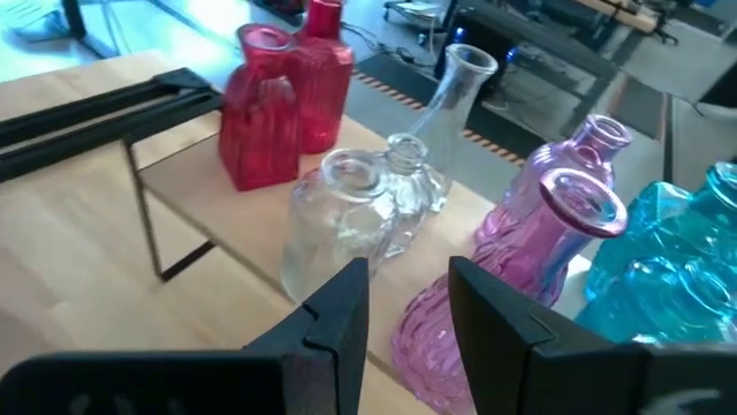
<question>Suppose a caption reads 'the purple vase near (584, 153) appears on the right side of the red vase near (259, 125)'. Is the caption in error?</question>
<answer>No</answer>
<question>Which sits closer to the frame's right border: the red vase near (259, 125) or the purple vase near (584, 153)?</question>
<answer>The purple vase</answer>
